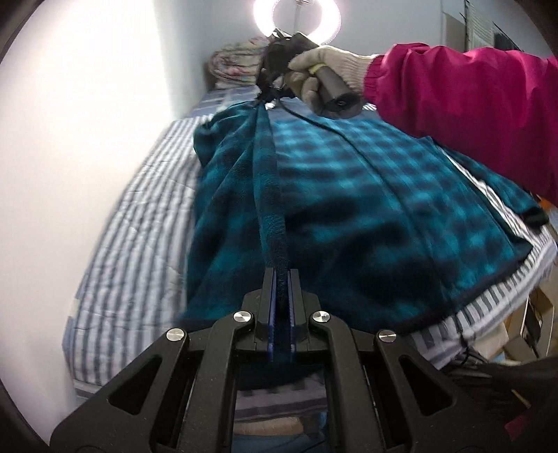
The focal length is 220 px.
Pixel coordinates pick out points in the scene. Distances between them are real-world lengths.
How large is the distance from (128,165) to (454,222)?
610 mm

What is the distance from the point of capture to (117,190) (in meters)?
0.33

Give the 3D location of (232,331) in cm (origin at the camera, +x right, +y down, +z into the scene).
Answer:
(-1.7, 4.0, 6.8)

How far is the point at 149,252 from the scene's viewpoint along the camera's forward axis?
0.791 ft

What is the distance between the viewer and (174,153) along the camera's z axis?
435 millimetres

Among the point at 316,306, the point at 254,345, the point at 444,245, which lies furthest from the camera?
the point at 444,245

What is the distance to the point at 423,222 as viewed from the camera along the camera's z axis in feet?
0.77

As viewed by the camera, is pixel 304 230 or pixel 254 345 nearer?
pixel 254 345

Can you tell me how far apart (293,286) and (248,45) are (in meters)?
1.32

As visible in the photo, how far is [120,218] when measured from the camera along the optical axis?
11.06 inches

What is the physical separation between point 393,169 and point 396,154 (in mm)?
65

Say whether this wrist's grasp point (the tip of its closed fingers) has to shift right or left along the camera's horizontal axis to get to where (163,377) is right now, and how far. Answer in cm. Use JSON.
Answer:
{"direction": "left", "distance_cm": 3.5}

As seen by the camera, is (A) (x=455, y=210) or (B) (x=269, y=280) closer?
(B) (x=269, y=280)

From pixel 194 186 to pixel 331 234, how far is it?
0.24 meters

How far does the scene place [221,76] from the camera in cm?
101.3

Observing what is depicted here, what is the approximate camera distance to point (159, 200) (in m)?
0.31

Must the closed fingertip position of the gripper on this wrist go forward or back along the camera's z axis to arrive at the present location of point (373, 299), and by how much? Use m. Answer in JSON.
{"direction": "forward", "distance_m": 0.054}

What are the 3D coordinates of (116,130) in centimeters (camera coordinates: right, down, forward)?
(-34.0, -19.1, 31.4)

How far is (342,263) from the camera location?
0.21 meters

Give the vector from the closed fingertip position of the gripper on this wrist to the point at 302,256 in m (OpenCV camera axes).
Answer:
(0.024, 0.001, 0.085)

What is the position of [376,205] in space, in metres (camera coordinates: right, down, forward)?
(0.127, -0.021, 0.259)

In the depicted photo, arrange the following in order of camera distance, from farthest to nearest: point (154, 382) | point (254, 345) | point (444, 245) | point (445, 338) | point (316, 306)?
point (444, 245) > point (445, 338) > point (316, 306) > point (254, 345) > point (154, 382)

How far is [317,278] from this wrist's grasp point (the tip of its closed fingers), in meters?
0.08

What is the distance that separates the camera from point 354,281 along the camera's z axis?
0.650 feet

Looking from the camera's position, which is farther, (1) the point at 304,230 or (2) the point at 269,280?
(1) the point at 304,230

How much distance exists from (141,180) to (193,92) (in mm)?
715

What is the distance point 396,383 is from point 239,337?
0.186ft
